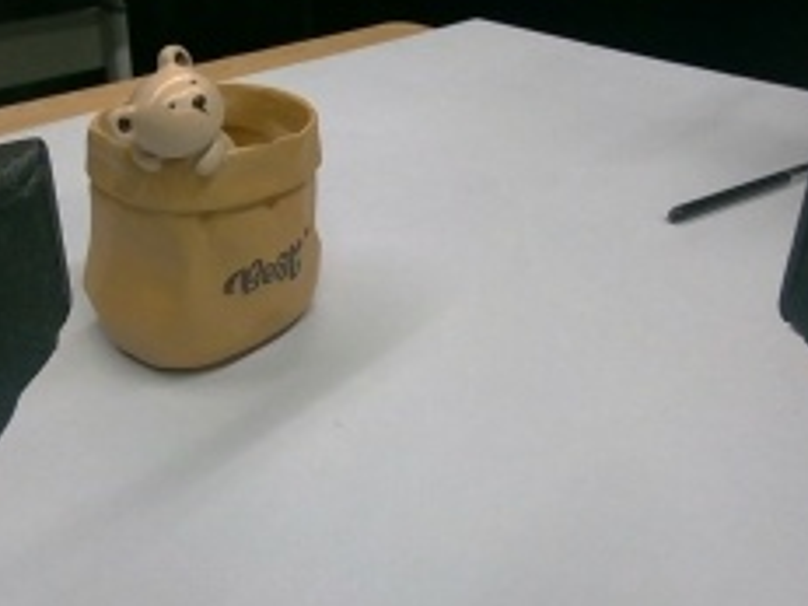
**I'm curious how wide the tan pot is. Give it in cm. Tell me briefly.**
The tan pot: about 7.5 cm.

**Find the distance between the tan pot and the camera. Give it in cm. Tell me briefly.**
It's about 23.7 cm away.

